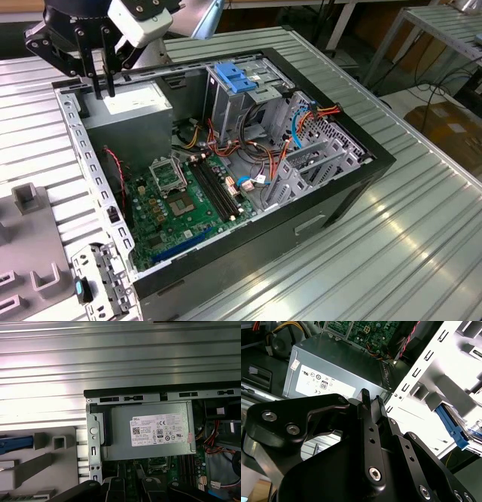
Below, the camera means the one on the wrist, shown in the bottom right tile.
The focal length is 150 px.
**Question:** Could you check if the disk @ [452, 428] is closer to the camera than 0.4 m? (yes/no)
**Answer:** Yes

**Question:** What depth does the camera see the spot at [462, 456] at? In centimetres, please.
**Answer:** Roughly 165 cm.

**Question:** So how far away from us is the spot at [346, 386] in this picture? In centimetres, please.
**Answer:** It's roughly 21 cm from the lens.

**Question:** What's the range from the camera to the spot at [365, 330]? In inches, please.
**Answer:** 11 in from the camera.

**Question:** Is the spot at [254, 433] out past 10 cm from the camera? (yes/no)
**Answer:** No

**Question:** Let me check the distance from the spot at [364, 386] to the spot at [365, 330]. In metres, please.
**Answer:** Roughly 0.14 m in a straight line.

